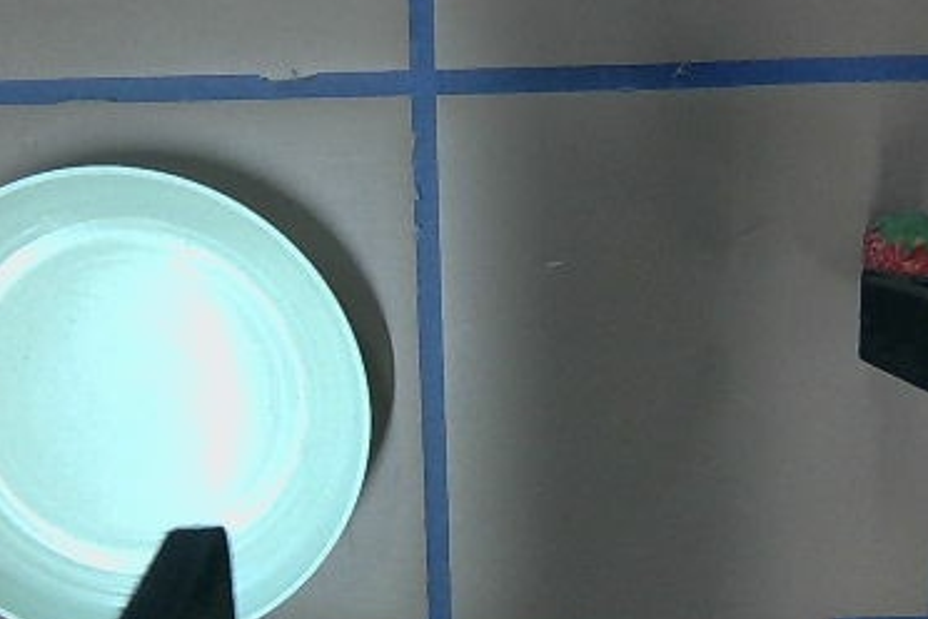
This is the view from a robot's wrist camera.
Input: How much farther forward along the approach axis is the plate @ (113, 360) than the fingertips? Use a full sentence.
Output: The axial distance from the jaws to the plate @ (113, 360) is 0.302 m.
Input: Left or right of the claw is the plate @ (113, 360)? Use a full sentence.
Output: To reach the plate @ (113, 360), the hand has to go left.
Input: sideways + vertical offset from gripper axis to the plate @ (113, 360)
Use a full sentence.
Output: Move the gripper 0.173 m to the left and 0.060 m down.
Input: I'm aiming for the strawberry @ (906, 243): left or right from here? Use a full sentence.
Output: Relative to the end effector, the strawberry @ (906, 243) falls on the right.
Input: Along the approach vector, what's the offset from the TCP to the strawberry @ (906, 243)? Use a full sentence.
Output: The approach-axis offset between the TCP and the strawberry @ (906, 243) is 0.291 m.
